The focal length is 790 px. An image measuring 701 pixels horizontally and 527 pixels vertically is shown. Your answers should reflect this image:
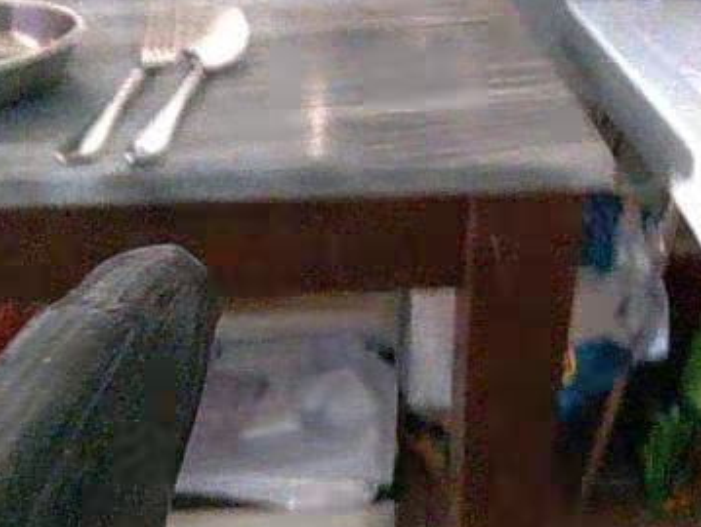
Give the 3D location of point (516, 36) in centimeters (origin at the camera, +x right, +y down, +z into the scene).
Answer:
(11.6, -16.0, 54.6)

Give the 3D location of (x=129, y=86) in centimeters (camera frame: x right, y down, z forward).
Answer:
(-12.4, -10.0, 46.2)

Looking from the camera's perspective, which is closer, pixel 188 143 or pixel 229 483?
pixel 188 143

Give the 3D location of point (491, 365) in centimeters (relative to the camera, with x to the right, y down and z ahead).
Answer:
(8.5, 6.2, 47.4)

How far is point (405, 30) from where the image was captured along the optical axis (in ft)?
1.848

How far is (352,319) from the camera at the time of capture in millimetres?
982

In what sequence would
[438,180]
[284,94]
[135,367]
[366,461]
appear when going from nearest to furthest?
1. [135,367]
2. [438,180]
3. [284,94]
4. [366,461]

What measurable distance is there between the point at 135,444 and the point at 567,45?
0.604 meters

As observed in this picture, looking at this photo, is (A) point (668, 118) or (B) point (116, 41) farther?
(B) point (116, 41)

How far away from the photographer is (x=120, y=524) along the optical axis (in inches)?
2.94

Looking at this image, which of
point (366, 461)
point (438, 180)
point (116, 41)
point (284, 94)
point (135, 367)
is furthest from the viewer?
point (366, 461)

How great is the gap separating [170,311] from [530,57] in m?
0.460

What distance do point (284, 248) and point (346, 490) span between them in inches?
19.22

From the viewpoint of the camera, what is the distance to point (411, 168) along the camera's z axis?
38.0 cm

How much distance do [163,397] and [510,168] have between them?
319 mm

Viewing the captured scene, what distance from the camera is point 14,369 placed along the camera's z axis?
71 millimetres

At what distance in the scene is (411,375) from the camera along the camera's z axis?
930mm

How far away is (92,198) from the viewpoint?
1.275 feet

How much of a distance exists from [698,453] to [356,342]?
451 mm

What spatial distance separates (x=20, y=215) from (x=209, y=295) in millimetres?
336

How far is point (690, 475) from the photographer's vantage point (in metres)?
0.989

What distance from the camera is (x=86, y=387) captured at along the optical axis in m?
0.070

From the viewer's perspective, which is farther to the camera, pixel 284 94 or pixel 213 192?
pixel 284 94
